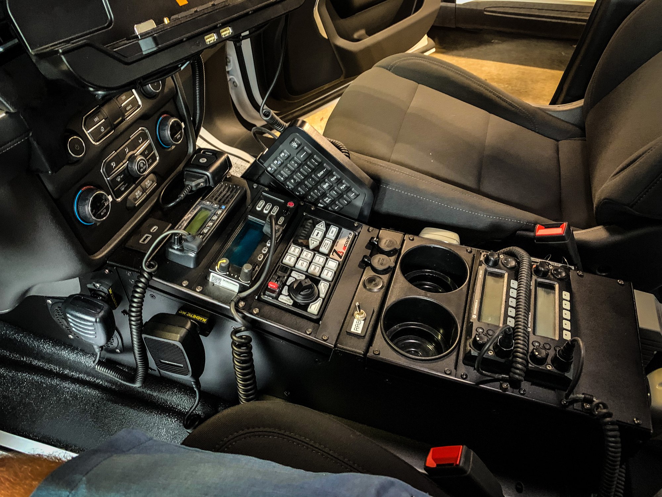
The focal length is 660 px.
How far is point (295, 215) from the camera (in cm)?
85.6
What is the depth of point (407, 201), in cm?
89.4
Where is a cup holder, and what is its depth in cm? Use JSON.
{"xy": [419, 328], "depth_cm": 80.0}
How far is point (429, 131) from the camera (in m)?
1.002
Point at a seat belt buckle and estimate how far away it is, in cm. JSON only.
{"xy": [559, 240], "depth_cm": 81.8}
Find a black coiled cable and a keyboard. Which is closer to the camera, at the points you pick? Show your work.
Black coiled cable: pixel (245, 340), depth ≈ 74.2 cm
Keyboard: pixel (318, 172), depth ≈ 86.6 cm
Compare the depths: 74.2 < 86.6
Closer: black coiled cable
